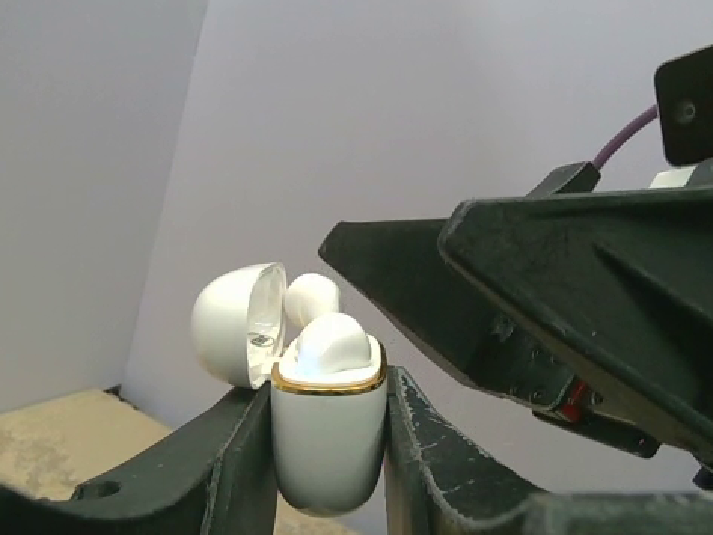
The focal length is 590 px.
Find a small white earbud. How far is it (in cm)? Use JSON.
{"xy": [314, 296], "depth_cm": 14.5}
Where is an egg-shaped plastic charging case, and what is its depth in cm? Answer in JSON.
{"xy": [327, 398], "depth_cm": 10.5}
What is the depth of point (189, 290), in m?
0.87
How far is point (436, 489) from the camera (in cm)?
7.4
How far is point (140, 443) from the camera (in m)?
0.77
